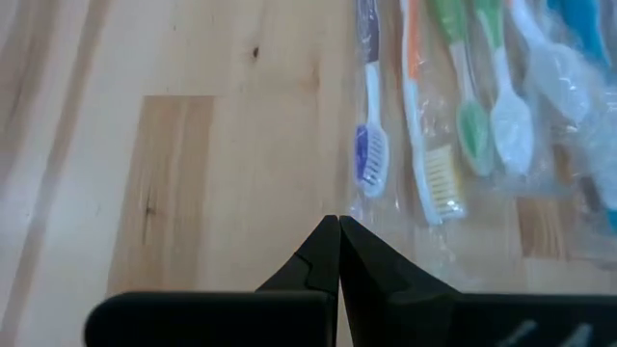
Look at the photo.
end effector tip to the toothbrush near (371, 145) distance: 5.0 centimetres.
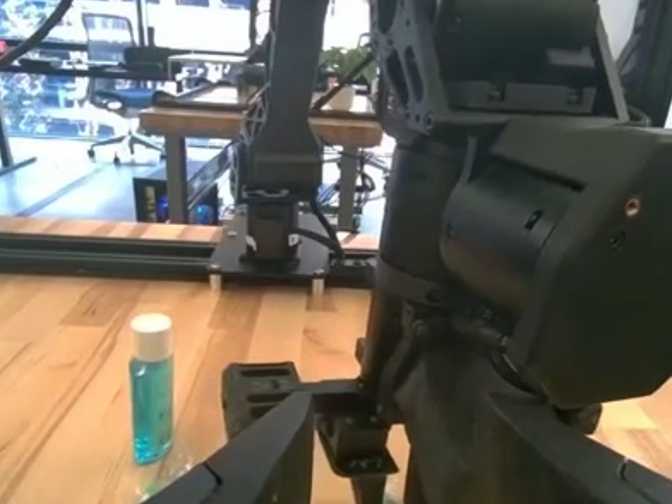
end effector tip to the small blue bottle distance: 24.0 centimetres.
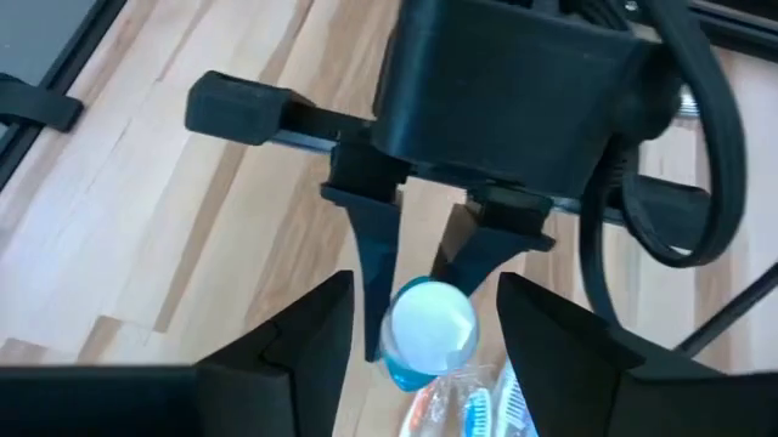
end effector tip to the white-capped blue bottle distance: 1.3 centimetres.
